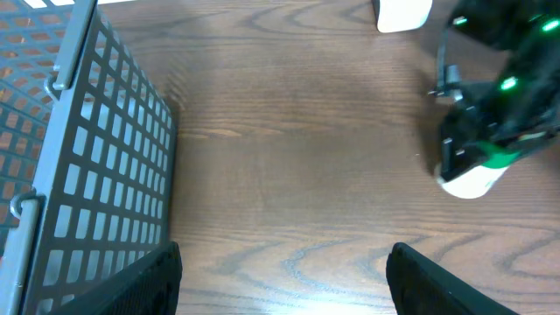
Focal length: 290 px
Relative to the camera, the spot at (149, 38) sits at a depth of 583 millimetres.
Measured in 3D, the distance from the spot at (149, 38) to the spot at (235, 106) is 254 millimetres.
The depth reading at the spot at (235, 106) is 515 millimetres.
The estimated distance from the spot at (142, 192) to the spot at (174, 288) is 300 millimetres.
